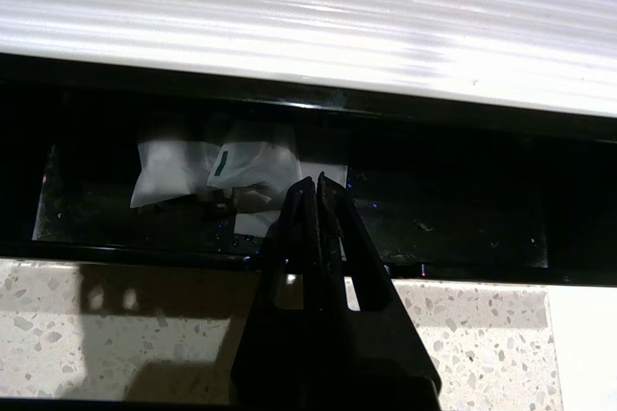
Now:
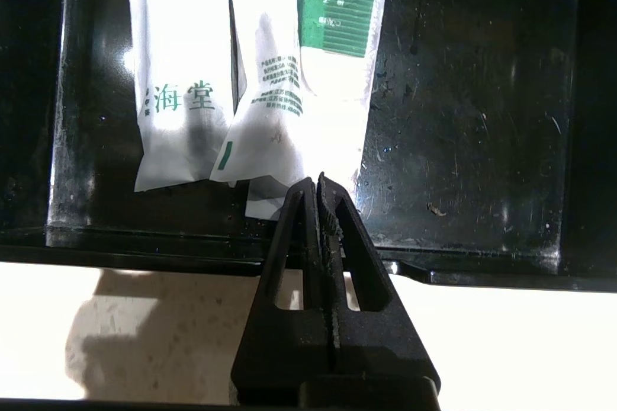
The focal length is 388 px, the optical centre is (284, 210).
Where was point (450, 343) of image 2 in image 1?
out of view
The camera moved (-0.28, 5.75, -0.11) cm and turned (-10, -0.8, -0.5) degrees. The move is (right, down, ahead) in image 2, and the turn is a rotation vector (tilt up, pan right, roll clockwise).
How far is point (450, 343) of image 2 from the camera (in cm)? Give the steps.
In image 1: out of view, so can't triangulate
Depth by eye ≈ 17.8 cm
